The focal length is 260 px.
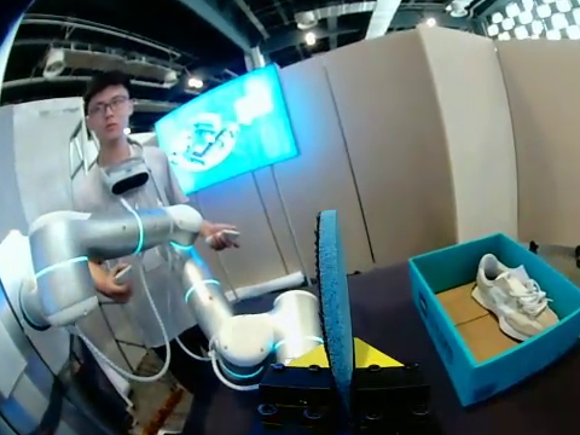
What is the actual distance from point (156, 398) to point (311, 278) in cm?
172.8

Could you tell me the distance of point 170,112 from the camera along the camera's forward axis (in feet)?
5.40

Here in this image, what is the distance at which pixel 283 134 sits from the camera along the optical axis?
1.55 meters

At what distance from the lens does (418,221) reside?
1.61 metres

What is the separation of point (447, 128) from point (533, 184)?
0.99 m

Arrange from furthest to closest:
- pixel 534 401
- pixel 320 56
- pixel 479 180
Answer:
pixel 320 56 > pixel 479 180 > pixel 534 401

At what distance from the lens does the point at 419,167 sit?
1.47m

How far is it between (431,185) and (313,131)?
907 millimetres

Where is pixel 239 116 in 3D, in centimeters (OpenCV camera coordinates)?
(-34.9, -65.5, 155.9)

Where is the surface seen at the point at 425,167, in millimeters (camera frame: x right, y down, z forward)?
(843, -342, 1434)

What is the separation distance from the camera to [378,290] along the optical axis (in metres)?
0.73

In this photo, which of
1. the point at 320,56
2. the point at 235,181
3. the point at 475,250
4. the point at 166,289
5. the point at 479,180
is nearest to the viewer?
the point at 475,250

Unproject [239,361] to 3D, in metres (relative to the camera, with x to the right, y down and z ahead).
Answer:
(-0.101, 0.249, 0.396)

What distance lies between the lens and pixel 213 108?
1.57 metres

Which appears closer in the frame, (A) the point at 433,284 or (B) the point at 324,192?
(A) the point at 433,284

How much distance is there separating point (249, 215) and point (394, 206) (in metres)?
1.20

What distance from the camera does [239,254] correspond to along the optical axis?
230.6cm

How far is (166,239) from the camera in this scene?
0.60m

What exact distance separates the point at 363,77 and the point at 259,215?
1374 millimetres

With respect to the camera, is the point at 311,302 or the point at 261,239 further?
the point at 261,239

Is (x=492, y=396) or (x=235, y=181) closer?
(x=492, y=396)

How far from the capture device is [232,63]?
4517 millimetres

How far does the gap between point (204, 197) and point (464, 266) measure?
6.735 feet
